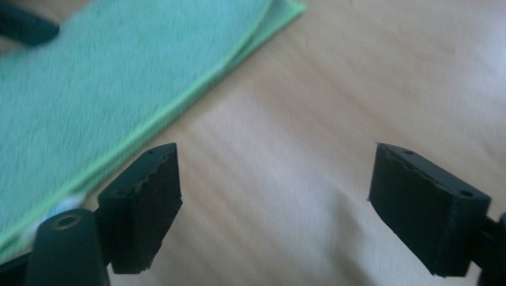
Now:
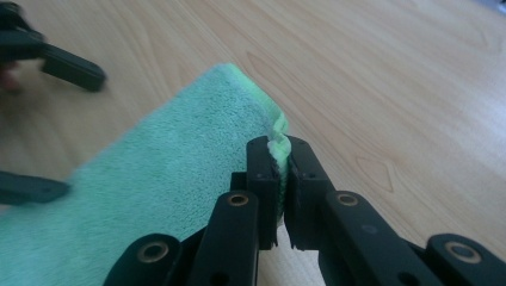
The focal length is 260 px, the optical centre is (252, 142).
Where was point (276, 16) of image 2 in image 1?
out of view
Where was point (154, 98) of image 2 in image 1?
out of view
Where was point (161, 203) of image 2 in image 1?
[149, 34]
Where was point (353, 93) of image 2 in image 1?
out of view
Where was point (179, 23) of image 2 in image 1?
out of view
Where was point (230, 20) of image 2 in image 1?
out of view
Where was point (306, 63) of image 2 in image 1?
out of view
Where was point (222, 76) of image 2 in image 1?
out of view
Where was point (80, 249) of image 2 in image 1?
[81, 73]
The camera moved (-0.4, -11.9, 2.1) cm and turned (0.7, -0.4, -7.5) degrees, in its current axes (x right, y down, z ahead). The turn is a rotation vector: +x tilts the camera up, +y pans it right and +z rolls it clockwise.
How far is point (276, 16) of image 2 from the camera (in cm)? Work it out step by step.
In image 1: out of view, so can't triangulate
Depth by eye ≈ 24.9 cm
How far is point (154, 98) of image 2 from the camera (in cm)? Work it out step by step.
In image 1: out of view, so can't triangulate
Depth by eye ≈ 20.5 cm
